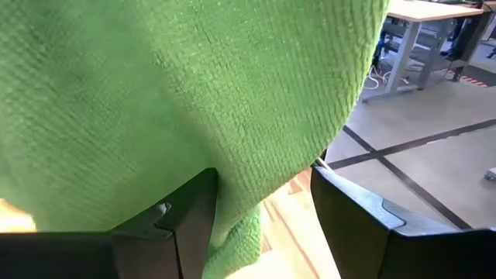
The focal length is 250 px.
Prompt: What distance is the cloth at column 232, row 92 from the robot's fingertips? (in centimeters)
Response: 4.1

